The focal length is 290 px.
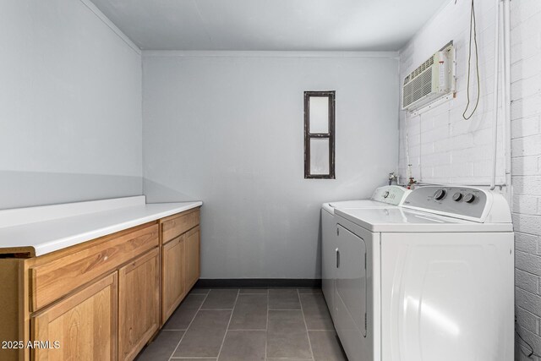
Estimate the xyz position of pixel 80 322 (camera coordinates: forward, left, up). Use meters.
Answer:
(1.20, 0.77, -0.58)

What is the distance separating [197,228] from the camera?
2887 millimetres

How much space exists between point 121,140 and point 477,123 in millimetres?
2724

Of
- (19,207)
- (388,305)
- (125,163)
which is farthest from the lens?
(125,163)

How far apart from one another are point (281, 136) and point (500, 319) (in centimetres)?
220

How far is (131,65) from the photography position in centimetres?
279

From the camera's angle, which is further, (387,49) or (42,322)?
(387,49)

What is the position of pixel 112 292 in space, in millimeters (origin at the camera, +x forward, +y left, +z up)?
(1449, 776, -549)

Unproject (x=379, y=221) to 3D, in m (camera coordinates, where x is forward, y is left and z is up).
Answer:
(1.42, -0.53, -0.20)

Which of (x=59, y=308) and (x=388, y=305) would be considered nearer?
(x=59, y=308)

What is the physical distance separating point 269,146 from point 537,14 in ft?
6.87

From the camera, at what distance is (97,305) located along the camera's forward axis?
4.31 feet

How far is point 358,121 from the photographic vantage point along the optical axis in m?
3.01

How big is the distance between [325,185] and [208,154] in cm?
123

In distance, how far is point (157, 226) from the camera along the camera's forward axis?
201cm

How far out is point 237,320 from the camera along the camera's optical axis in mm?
2301

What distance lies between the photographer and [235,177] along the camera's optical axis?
300 cm

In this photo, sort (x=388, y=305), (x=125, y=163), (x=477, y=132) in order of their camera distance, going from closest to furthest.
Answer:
(x=388, y=305)
(x=477, y=132)
(x=125, y=163)

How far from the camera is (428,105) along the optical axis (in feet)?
7.89

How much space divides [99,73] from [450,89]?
261 centimetres

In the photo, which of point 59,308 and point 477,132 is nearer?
point 59,308

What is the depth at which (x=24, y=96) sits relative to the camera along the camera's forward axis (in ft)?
5.19

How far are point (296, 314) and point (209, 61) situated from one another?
2.52m
